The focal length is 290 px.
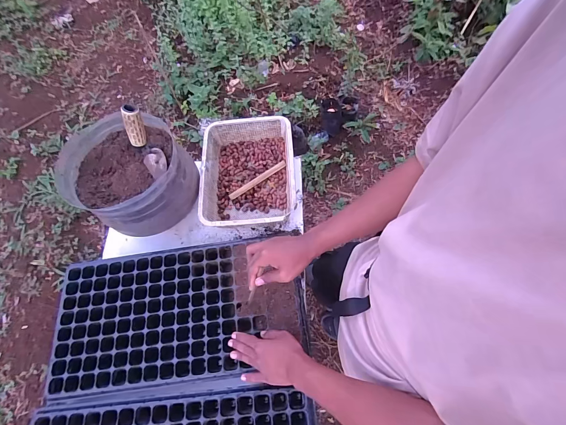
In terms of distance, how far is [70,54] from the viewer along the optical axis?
2133 mm

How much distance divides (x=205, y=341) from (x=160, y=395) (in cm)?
11.9

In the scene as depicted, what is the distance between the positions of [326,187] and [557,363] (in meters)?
1.374

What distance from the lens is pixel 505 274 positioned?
19.1 cm

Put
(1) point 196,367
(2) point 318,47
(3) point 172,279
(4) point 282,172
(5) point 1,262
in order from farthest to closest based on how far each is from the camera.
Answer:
(2) point 318,47
(5) point 1,262
(4) point 282,172
(3) point 172,279
(1) point 196,367

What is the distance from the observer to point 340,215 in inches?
18.50

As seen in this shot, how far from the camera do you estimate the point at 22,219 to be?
5.135ft

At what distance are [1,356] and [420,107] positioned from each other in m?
2.490

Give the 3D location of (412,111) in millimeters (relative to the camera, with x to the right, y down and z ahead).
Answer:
(755, -587, 1715)

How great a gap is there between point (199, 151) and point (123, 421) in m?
1.407

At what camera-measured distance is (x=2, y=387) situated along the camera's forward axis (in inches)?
51.64

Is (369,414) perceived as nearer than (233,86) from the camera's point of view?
Yes

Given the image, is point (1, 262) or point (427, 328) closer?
point (427, 328)

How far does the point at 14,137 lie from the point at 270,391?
215.4 centimetres

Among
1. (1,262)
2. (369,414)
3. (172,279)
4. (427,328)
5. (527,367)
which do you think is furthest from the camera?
(1,262)

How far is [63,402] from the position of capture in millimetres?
569

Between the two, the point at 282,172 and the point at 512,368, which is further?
the point at 282,172

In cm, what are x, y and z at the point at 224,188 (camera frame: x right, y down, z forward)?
(-15.1, -6.1, 76.1)

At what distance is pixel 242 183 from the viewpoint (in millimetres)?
768

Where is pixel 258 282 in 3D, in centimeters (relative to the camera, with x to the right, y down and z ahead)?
(-4.3, 12.4, 52.1)

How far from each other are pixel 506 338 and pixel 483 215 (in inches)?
3.30

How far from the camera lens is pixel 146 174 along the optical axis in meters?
0.647

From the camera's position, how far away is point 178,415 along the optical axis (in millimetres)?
544
